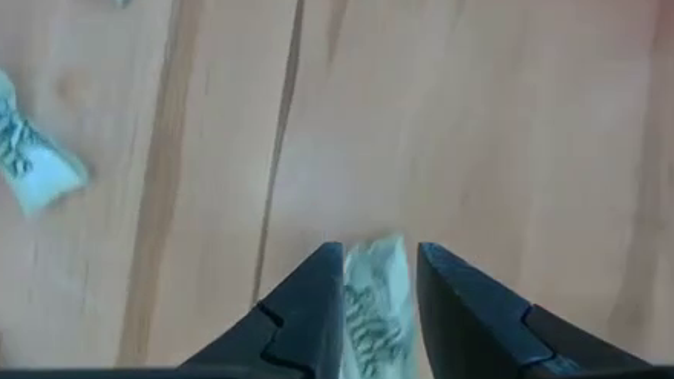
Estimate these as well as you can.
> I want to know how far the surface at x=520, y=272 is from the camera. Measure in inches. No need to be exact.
About 6in
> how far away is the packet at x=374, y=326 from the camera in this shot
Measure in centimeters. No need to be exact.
About 16cm
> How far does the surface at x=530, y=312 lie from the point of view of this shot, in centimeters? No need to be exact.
About 7cm
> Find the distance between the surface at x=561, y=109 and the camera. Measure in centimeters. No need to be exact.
About 16cm
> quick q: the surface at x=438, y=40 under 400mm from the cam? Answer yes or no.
Yes
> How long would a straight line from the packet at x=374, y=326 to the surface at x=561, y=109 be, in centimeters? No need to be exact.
About 9cm
